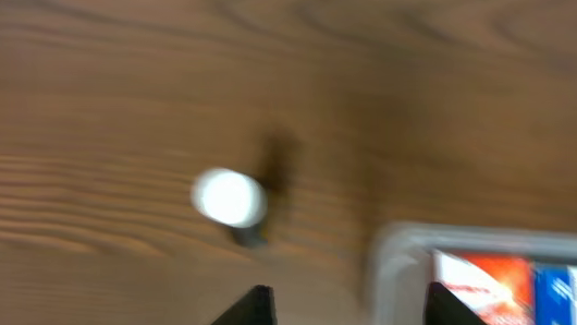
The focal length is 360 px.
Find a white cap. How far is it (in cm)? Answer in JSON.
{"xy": [230, 201], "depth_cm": 19.7}
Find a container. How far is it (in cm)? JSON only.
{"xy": [408, 241], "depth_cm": 30.4}
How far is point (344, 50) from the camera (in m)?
0.35
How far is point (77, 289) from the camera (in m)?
0.29
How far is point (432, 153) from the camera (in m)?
0.32
